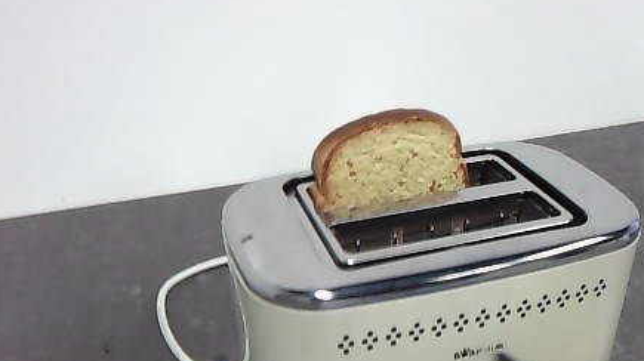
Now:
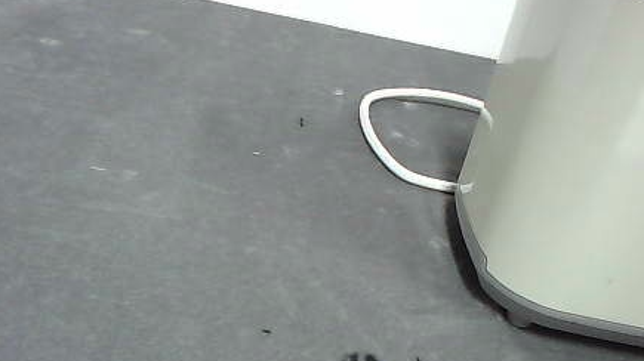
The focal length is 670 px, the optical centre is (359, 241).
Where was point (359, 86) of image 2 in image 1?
[153, 274]
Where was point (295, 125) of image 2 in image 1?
[101, 354]
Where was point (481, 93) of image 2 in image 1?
hidden
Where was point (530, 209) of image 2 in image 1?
out of view
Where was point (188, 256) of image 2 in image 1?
out of view
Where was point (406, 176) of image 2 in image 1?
out of view
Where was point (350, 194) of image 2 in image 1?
out of view
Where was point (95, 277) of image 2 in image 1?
out of view
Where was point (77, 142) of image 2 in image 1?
out of view
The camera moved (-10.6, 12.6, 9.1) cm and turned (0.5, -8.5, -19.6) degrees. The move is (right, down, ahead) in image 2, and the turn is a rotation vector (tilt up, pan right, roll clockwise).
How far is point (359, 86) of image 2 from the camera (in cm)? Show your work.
Match in image 1: (153, 274)
Lens distortion: small
Corrected for the turn = (153, 274) rotated by (-0.5, 8.5, 19.6) degrees = (256, 226)
Disparity in y = 226 - 86 = 140 px
Pixels from centre = 226 - 241 = -15 px
Depth = (focal length * move down - pixels from centre * move ahead) / disparity = (670 * 12.6 - (-15) * 9.1) / 140 = (8442 - (-136.5)) / 140 = 8578.5 / 140 = 61.3 cm
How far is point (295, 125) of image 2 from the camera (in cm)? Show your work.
Match in image 1: (101, 354)
Lens distortion: small
Corrected for the turn = (101, 354) rotated by (-0.5, 8.5, 19.6) degrees = (185, 282)
Disparity in y = 282 - 125 = 157 px
Pixels from centre = 282 - 241 = 41 px
Depth = (focal length * move down - pixels from centre * move ahead) / disparity = (670 * 12.6 - 41 * 9.1) / 157 = (8442 - 373.1) / 157 = 8068.9 / 157 = 51.4 cm
